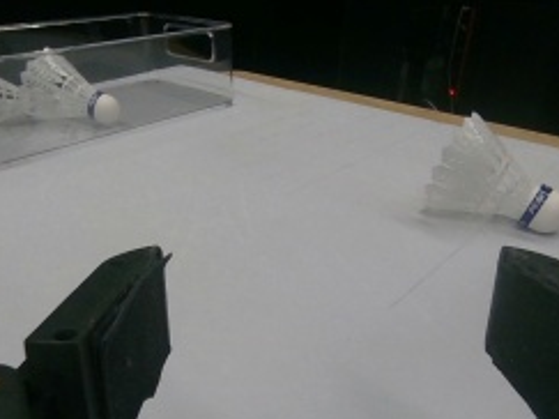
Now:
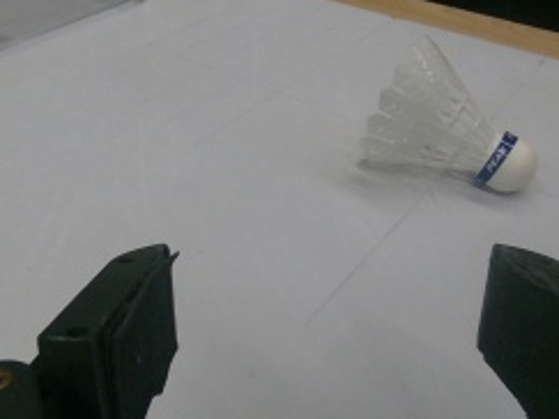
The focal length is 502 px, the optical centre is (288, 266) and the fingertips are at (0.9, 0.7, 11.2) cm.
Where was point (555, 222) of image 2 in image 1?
out of view
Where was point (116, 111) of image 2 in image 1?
[218, 172]
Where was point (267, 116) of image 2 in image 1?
[342, 179]
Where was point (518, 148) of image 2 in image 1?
[554, 196]
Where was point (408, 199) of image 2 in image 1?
[464, 235]
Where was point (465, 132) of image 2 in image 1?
[510, 184]
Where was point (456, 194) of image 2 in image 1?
[503, 233]
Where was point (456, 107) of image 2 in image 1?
[502, 164]
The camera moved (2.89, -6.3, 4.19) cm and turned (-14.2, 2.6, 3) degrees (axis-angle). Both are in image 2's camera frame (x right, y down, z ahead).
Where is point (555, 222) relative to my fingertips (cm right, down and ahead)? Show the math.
In image 1: out of view, so can't triangulate
Estimated depth ≈ 22.9 cm
Right of the camera ≈ 12.3 cm
Down from the camera ≈ -2.1 cm
Offset = (right, down, depth) − fingertips = (12.3, -2.1, 22.9) − (0.9, 0.7, 11.2) = (11.4, -2.8, 11.7) cm
Between the fingers? no
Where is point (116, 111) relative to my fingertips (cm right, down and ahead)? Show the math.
In image 1: (218, 172)
Lens distortion: small
Without the rotation = (218, 172) rotated by (14.2, -2.6, -3) degrees = (179, 38)
Shift in y = 38 − 111 = -73 px
Pixels from centre = 38 − 266 = -228 px
Depth = (focal length × move down − pixels from centre × move ahead) / shift = (502 × (-6.3) − (-228) × 4.19) / (-73) = (-3162.6 − (-955.32)) / (-73) = -2207.28 / (-73) = 30.2 cm
Right of the camera = (x − centre x) × depth / focal length = (116 − 288) × 30.2 / 502 = -10.3 cm
Down from the camera = (y − centre y) × depth / focal length = (111 − 266) × 30.2 / 502 = -9.3 cm
Offset = (right, down, depth) − fingertips = (-10.3, -9.3, 30.2) − (0.9, 0.7, 11.2) = (-11.2, -10.0, 19.0) cm
Between the fingers? no
